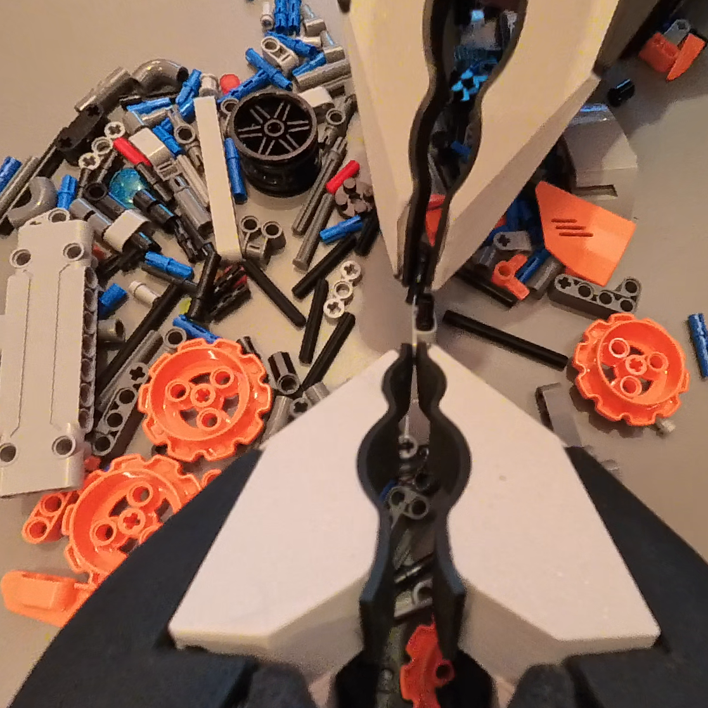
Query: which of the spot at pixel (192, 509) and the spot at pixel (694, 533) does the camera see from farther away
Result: the spot at pixel (694, 533)
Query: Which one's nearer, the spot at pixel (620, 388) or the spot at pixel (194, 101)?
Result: the spot at pixel (620, 388)
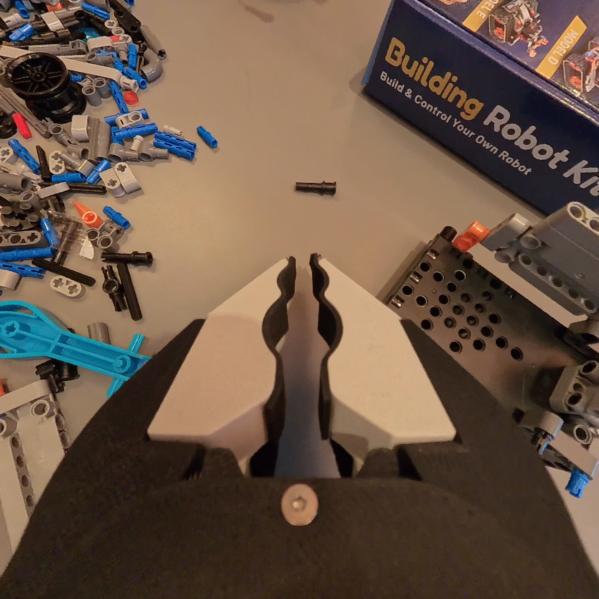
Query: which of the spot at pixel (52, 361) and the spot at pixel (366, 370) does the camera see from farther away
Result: the spot at pixel (52, 361)
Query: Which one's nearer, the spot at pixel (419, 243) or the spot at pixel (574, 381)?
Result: the spot at pixel (574, 381)
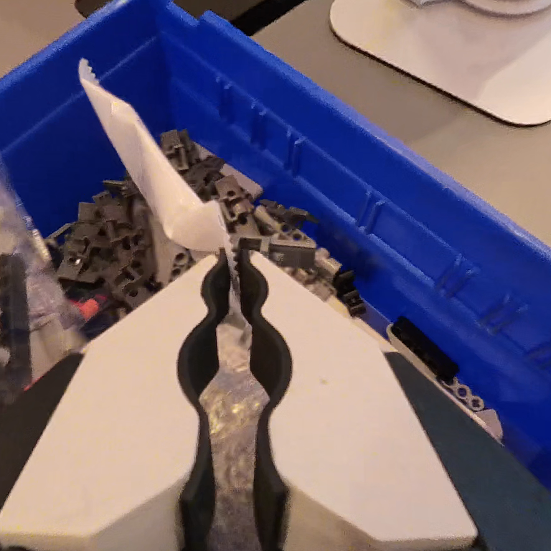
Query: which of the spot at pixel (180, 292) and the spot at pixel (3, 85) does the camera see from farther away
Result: the spot at pixel (3, 85)
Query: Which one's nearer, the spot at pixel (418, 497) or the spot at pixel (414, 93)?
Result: the spot at pixel (418, 497)
